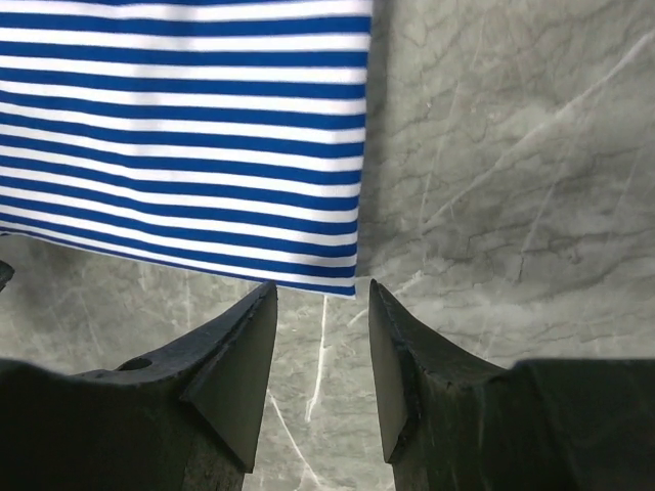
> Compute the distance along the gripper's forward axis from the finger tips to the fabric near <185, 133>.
Looks like 4.9 cm.
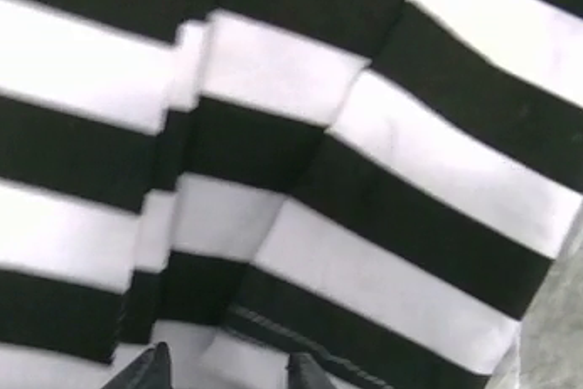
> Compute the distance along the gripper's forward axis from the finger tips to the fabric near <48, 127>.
Looks like 4.1 cm.
